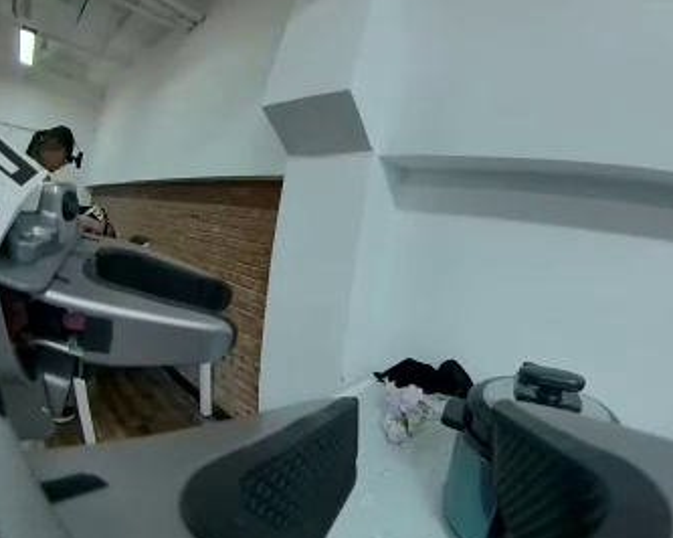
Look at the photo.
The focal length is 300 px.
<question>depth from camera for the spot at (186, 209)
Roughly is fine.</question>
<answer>~201cm</answer>
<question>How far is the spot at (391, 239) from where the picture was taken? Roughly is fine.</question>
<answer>~104cm</answer>
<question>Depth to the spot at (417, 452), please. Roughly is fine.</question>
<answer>~59cm</answer>
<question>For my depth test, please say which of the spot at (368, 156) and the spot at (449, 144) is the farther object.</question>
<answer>the spot at (368, 156)</answer>
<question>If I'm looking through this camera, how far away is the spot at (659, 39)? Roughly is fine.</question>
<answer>~38cm</answer>
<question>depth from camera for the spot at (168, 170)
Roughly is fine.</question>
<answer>~192cm</answer>
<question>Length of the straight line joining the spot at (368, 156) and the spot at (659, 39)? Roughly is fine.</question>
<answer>~93cm</answer>
